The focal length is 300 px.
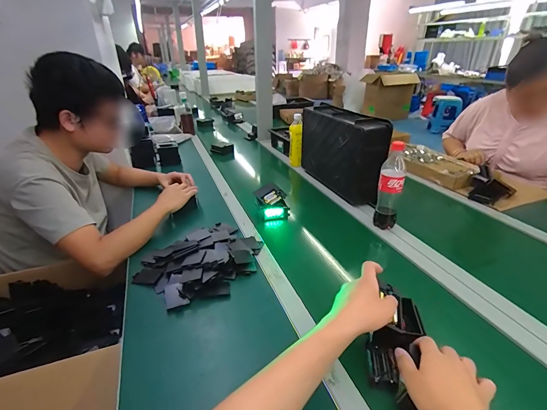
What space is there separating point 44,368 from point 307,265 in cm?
119.1

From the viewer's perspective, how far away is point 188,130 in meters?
1.950

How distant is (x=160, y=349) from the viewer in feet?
1.735

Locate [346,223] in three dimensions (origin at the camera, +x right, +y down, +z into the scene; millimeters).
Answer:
(352, 89, 1443)

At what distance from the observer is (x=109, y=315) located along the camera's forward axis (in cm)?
75.8

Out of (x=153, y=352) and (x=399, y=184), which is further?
(x=399, y=184)

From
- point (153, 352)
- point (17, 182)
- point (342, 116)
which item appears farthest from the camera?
point (342, 116)

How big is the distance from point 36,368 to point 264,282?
0.439 metres

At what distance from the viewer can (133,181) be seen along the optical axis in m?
1.135

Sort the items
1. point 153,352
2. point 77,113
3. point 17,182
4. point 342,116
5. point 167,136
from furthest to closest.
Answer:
point 167,136 > point 342,116 > point 77,113 > point 17,182 > point 153,352

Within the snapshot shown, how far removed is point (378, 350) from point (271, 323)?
0.641 ft

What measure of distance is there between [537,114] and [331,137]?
795 mm

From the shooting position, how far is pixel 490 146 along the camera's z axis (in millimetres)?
1251

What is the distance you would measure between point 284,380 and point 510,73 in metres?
1.310

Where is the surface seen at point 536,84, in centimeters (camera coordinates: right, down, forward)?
(92.8, -42.3, 105.1)

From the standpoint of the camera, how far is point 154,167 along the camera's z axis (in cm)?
135.3

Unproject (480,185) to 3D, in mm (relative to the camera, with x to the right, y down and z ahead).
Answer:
(716, -68, 1029)

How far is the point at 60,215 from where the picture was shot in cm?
66.1

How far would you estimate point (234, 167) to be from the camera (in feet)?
5.367

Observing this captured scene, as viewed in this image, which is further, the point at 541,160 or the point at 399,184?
the point at 541,160

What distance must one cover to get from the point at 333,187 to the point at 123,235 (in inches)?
26.56

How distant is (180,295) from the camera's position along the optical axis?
2.036ft

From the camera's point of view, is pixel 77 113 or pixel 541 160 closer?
pixel 77 113
